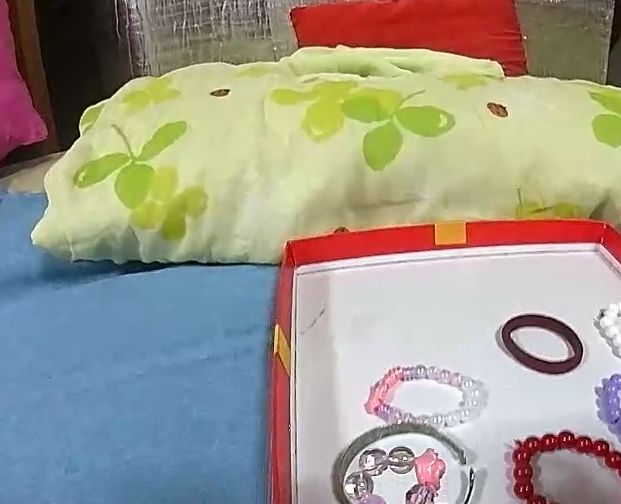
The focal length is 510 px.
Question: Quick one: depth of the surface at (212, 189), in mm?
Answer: The depth is 400mm.

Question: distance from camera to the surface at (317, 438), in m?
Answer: It's 0.244m away.

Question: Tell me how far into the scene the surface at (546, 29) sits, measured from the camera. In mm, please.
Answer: About 873mm.

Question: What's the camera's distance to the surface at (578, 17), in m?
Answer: Close to 0.845m.

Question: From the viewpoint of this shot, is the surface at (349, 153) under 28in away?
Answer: Yep

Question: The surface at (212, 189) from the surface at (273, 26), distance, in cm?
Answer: Looks like 67.9cm.

